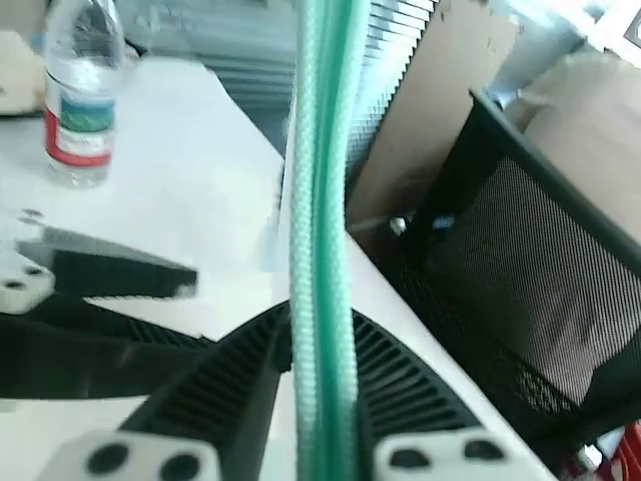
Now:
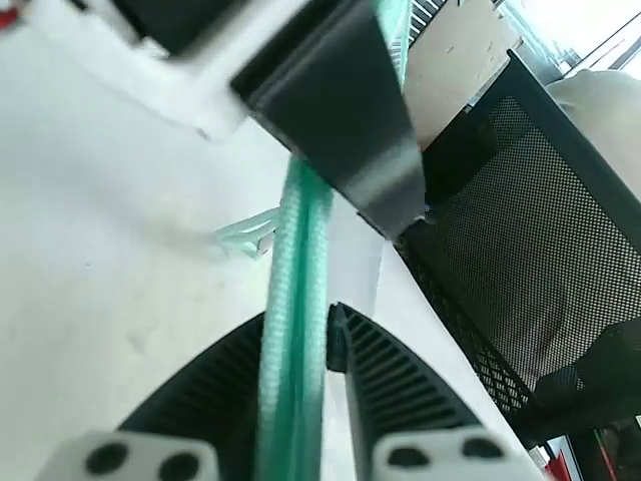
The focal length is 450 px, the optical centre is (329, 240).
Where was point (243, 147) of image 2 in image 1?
[241, 237]
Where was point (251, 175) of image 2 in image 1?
[250, 260]
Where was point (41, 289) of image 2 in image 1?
[98, 410]
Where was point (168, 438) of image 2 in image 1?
on the gripper
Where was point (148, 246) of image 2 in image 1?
hidden
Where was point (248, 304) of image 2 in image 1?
hidden
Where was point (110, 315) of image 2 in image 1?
hidden
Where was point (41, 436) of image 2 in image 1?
out of view
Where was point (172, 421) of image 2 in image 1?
on the gripper
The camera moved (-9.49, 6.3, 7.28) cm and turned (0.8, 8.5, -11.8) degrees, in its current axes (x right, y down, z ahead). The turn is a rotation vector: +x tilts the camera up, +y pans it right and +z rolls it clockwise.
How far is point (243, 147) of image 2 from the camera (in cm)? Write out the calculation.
Match in image 1: (241, 237)
Lens distortion: small
With the camera's turn undone = (241, 237) rotated by (-0.8, -8.5, 11.8) degrees = (172, 218)
Shift in x = 172 - 243 = -71 px
Pixels from centre = 172 - 329 = -157 px
Depth = (focal length * move right - pixels from centre * move ahead) / shift = (450 * (-9.49) - (-157) * 7.28) / (-71) = (-4270.5 - (-1142.96)) / (-71) = -3127.54 / (-71) = 44.0 cm
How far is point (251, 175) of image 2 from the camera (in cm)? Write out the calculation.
Match in image 1: (250, 260)
Lens distortion: small
With the camera's turn undone = (250, 260) rotated by (-0.8, -8.5, 11.8) degrees = (176, 243)
Shift in x = 176 - 251 = -75 px
Pixels from centre = 176 - 329 = -153 px
Depth = (focal length * move right - pixels from centre * move ahead) / shift = (450 * (-9.49) - (-153) * 7.28) / (-75) = (-4270.5 - (-1113.84)) / (-75) = -3156.66 / (-75) = 42.1 cm
